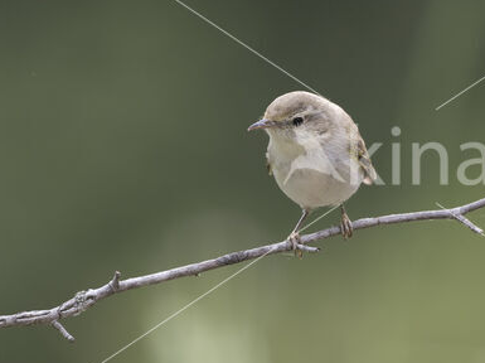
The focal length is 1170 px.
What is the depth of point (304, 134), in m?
0.467
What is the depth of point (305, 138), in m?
0.467
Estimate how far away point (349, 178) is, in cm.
46.3
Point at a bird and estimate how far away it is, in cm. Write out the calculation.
Location: (314, 155)
Endpoints: (290, 92), (347, 237)
Span in the image = sqrt((347 - 290)^2 + (237 - 92)^2) = 156 px
True span ≈ 6.2 cm
Depth = focal length * true span / span in the image = 1170 * 6.2 / 156 = 46.5 cm
